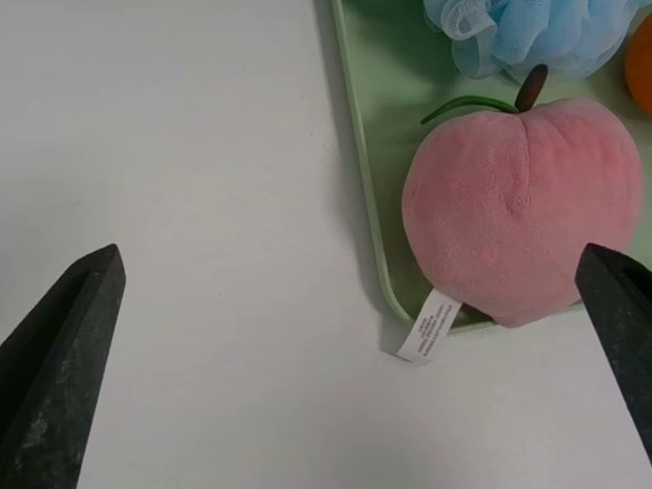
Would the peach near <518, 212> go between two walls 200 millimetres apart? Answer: Yep
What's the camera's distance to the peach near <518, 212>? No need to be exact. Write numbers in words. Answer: Two hundred sixty-four millimetres
